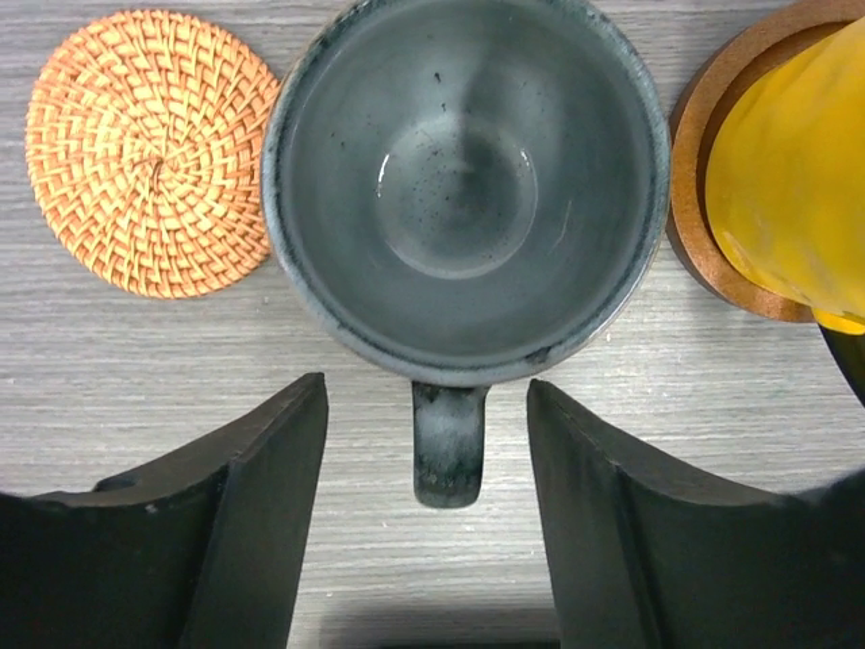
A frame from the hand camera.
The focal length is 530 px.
What is the lateral distance, with direction, from the gripper tips to the wooden coaster at 794,27?
Options: left: 11.9 centimetres | right: 11.9 centimetres
=> right: 11.9 centimetres
Right or left: which way to slide the gripper toward the woven coaster at 152,102?
Options: left | right
=> left
If the end effector travels 14 centimetres straight along where it's pointed, does it stop short of the wooden coaster at 794,27?
Options: No | Yes
=> No
In gripper-forward terms, how far away is the woven coaster at 152,102 from the tips?
Options: 4.8 centimetres | 35.3 centimetres | 18.1 centimetres | 9.3 centimetres
=> 9.3 centimetres
